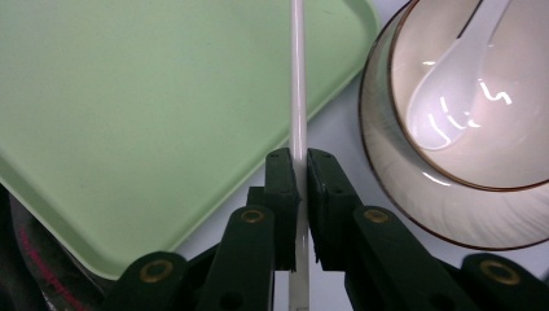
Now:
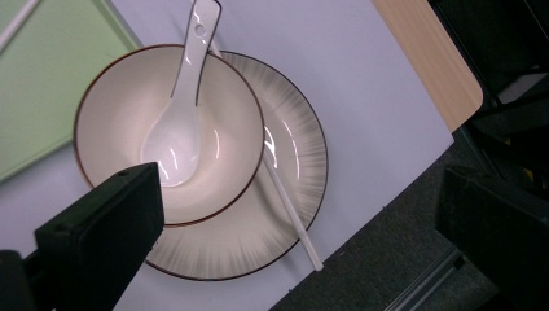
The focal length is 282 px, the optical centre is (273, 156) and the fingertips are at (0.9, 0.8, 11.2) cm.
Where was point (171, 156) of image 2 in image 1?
[440, 111]
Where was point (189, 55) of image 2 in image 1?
out of view
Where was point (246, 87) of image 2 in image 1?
out of view
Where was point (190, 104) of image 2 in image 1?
[482, 42]
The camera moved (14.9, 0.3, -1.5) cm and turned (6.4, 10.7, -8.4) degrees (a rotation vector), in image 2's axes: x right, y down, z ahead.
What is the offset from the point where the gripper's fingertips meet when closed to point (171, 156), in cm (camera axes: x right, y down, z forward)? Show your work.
In image 1: (440, 111)
Lens distortion: small
Without the rotation = (440, 111) rotated by (-6.4, -10.7, 8.4) degrees = (377, 164)
Parallax in x = 377 - 171 = 206 px
Pixels from centre = 377 - 273 = 104 px
Depth = (focal length * move right - pixels from centre * move ahead) / parallax = (282 * 14.9 - 104 * (-1.5)) / 206 = (4201.8 - (-156)) / 206 = 4357.8 / 206 = 21.2 cm
Right of the camera = (x - centre x) * depth / focal length = (171 - 273) * 21.2 / 282 = -7.7 cm
Down from the camera = (y - centre y) * depth / focal length = (156 - 156) * 21.2 / 282 = 0.0 cm
From the fingertips = (right, down, depth) - fingertips = (-7.7, 0.0, 21.2) - (0.9, 0.8, 11.2) = (-8.6, -0.8, 10.0) cm
Would the fingertips close on that exact spot? no
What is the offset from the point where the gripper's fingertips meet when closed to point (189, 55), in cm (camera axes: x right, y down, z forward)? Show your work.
In image 1: out of view, so can't triangulate
Depth: about 17.9 cm
Right of the camera = (x - centre x) * depth / focal length = (189 - 273) * 17.9 / 282 = -5.3 cm
Down from the camera = (y - centre y) * depth / focal length = (55 - 156) * 17.9 / 282 = -6.4 cm
From the fingertips = (right, down, depth) - fingertips = (-5.3, -6.4, 17.9) - (0.9, 0.8, 11.2) = (-6.2, -7.2, 6.7) cm
Would the fingertips close on that exact spot? no
